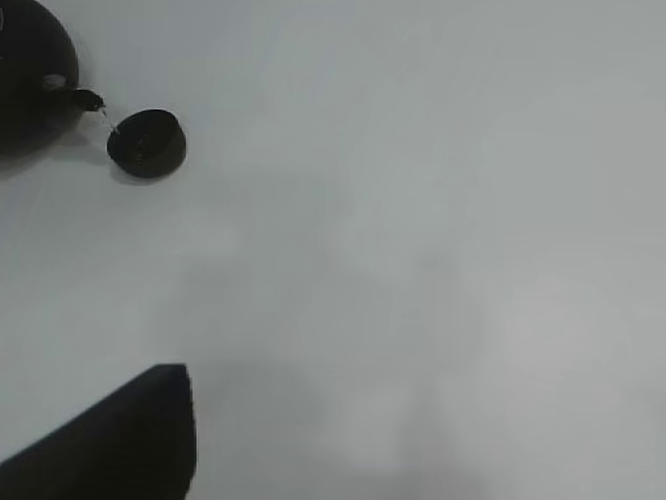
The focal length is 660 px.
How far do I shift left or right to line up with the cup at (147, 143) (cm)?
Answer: It's 16.9cm to the left.
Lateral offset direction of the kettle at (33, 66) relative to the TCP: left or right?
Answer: That's left.
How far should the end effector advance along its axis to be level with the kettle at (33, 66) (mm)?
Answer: Around 323mm to go.
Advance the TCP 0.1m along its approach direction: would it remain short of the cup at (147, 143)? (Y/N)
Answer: Y.
